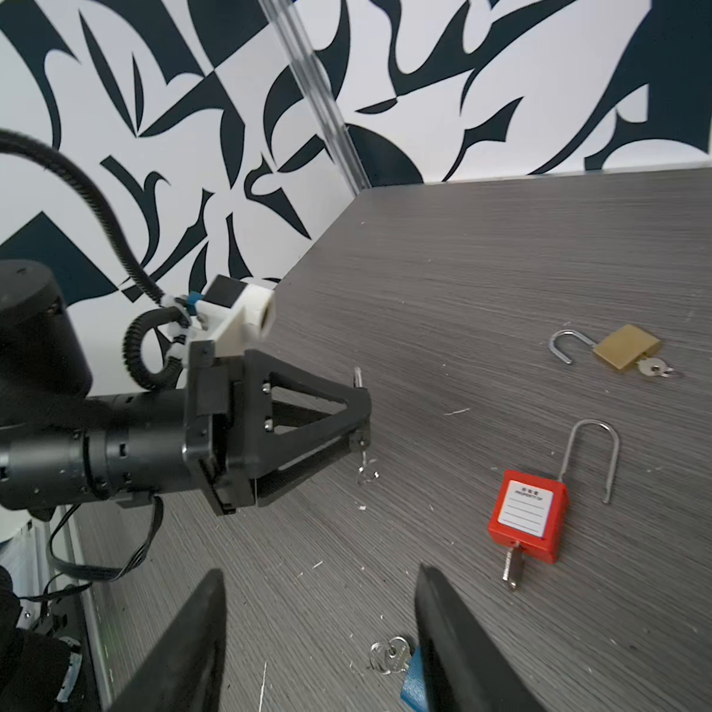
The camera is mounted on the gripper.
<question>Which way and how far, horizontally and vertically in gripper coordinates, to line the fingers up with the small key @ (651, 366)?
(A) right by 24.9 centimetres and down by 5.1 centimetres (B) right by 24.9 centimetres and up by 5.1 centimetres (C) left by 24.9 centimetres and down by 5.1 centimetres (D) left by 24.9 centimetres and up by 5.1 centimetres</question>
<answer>A</answer>
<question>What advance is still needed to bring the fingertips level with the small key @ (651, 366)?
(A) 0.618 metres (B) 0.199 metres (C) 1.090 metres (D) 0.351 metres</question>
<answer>B</answer>
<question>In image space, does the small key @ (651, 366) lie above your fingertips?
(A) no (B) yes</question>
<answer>B</answer>
